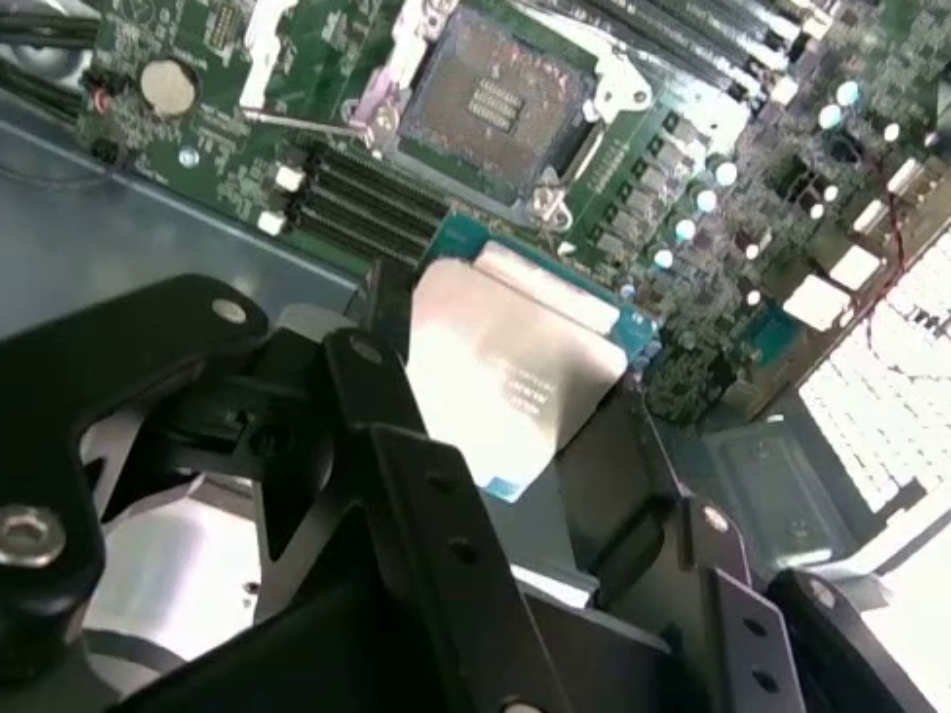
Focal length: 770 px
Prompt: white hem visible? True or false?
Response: false

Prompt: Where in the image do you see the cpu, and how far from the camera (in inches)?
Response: (x=511, y=363), 5.8 inches

